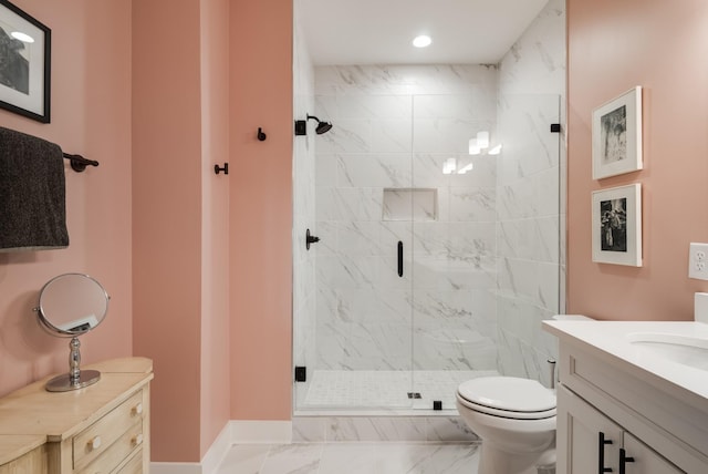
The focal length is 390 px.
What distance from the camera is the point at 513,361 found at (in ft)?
8.28

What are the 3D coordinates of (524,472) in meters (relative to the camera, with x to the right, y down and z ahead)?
(0.71, 0.98, 1.61)

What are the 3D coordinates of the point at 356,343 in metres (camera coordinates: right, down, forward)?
(0.02, 0.78, 2.85)

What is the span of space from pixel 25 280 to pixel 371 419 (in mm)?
1737

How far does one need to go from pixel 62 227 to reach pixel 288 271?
113 cm

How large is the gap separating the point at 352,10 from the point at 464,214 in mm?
1534

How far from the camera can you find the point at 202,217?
1.81 meters

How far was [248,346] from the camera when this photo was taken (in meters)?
2.19

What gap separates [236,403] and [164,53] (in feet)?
6.00

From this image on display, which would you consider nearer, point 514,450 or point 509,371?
point 514,450

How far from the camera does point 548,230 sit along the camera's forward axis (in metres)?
2.26

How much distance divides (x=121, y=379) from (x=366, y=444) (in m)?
1.39

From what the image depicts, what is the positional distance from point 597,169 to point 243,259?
1.85 m

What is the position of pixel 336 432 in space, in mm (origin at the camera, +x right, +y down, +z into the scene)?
(-97, 1101, 2191)

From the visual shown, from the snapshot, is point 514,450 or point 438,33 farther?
point 438,33

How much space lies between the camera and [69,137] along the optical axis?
1.41m

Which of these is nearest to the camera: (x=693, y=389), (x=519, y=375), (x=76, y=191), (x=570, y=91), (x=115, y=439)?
(x=693, y=389)

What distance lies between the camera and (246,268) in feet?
7.21

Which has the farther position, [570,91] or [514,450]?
[570,91]

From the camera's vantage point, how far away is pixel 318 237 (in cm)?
279

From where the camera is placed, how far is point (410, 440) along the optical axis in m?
2.19

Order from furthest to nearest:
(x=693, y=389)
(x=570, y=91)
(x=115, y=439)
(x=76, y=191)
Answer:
(x=570, y=91)
(x=76, y=191)
(x=115, y=439)
(x=693, y=389)

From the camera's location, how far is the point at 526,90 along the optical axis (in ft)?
8.52
